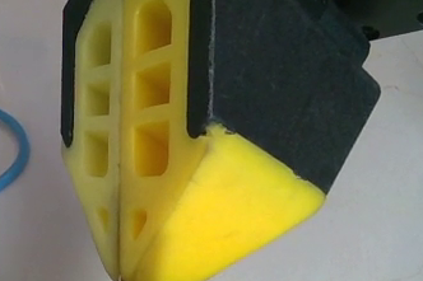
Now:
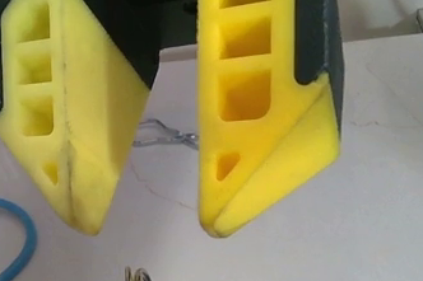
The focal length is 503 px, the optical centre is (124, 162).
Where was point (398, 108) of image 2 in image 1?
[421, 77]
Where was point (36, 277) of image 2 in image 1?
[26, 192]
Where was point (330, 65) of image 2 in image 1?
moved
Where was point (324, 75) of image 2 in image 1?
moved
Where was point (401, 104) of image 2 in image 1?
out of view
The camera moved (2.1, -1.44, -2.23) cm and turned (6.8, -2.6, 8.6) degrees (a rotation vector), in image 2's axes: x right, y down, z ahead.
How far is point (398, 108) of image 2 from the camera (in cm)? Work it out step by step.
Same point in image 1: (421, 77)
Lens distortion: small
With the camera's turn undone = (421, 77) rotated by (-6.8, 2.6, -8.6) degrees = (435, 90)
Parallax in x = 435 - 398 = 37 px
Pixels from centre = 435 - 124 = 311 px
Depth = (focal length * move right - pixels from centre * move ahead) / parallax = (503 * 2.1 - 311 * (-2.23)) / 37 = (1056.3 - (-693.53)) / 37 = 1749.83 / 37 = 47.3 cm
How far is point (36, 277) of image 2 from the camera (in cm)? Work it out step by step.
Same point in image 1: (26, 192)
Lens distortion: small
With the camera's turn undone = (26, 192) rotated by (-6.8, 2.6, -8.6) degrees = (58, 265)
Parallax in x = 58 - 36 = 22 px
Pixels from centre = 58 - 124 = -66 px
Depth = (focal length * move right - pixels from centre * move ahead) / parallax = (503 * 2.1 - (-66) * (-2.23)) / 22 = (1056.3 - 147.18) / 22 = 909.12 / 22 = 41.3 cm
